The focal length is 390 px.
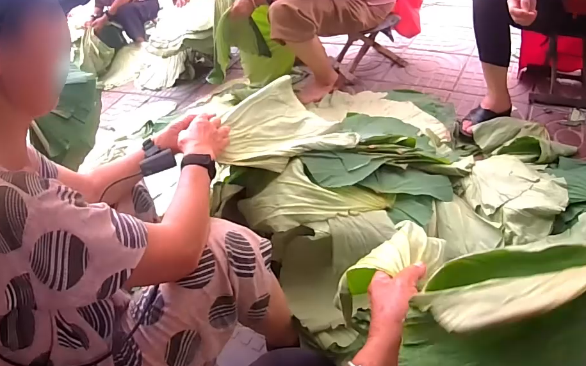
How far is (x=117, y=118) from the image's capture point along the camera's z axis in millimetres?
1898

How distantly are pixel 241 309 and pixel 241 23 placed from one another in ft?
3.60

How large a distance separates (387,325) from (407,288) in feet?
0.14

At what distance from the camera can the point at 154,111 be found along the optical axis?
1835mm

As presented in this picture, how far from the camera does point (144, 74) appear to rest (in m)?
2.14

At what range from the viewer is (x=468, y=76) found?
1.38 meters

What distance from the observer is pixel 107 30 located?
90.23 inches

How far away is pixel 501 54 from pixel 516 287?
1.02m

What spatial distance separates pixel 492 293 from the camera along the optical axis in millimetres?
223

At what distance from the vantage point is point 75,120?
1.20 meters

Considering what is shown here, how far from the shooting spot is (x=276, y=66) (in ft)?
5.13

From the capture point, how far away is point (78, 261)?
0.38 metres

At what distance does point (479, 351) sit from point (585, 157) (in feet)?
3.39

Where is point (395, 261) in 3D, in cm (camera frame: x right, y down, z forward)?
(11.0, 8.6, 41.0)

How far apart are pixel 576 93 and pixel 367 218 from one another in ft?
3.39

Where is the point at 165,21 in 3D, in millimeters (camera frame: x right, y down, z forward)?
(-645, -798, 1767)

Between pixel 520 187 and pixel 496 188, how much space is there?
0.06m

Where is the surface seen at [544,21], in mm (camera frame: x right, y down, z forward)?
(841, -551, 1045)
